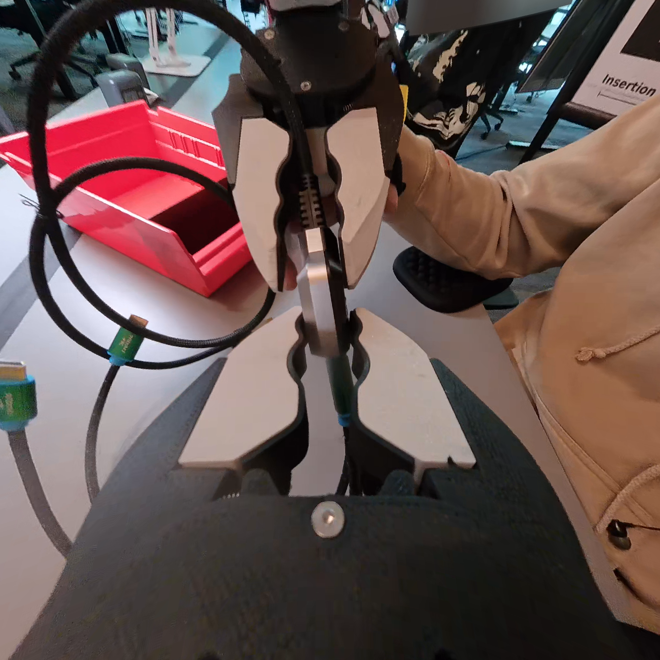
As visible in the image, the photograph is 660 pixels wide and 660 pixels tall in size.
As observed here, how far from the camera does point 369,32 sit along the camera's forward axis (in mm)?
145

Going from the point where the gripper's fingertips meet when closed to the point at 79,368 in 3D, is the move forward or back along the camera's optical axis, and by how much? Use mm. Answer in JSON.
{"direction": "forward", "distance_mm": 137}

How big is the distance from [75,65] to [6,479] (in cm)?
377.8

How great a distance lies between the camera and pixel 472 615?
0.131ft

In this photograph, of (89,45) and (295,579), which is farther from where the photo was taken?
(89,45)

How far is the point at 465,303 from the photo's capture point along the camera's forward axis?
14.70 inches

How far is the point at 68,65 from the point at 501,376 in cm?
399.1

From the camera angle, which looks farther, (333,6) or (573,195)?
(573,195)

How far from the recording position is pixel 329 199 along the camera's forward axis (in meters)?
0.19

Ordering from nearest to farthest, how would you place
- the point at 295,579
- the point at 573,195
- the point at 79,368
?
the point at 295,579
the point at 79,368
the point at 573,195

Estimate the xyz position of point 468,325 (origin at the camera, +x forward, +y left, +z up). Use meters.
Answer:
(0.366, -0.183, 0.006)

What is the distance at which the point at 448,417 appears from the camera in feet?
0.24

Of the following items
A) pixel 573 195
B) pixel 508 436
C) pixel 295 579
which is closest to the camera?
pixel 295 579

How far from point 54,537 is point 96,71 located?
4.18 m

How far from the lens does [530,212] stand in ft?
1.08

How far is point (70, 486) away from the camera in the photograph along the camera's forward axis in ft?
0.73

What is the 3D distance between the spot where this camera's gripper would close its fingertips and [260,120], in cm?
10.8

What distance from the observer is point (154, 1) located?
0.283 ft

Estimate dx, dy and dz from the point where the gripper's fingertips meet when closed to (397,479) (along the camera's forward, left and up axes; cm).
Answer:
(-8.5, -1.5, -4.1)

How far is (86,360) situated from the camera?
0.29 meters

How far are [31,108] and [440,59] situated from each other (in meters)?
1.10

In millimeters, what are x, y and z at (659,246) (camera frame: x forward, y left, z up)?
(241, -286, 72)

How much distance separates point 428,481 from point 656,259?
13.16 inches

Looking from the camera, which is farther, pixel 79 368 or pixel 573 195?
pixel 573 195

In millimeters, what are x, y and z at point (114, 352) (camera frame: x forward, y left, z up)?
(219, 170, -18)

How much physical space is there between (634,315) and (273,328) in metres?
0.33

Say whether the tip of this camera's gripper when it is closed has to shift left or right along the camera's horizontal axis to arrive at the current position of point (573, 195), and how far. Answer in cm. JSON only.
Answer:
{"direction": "right", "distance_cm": 26.7}
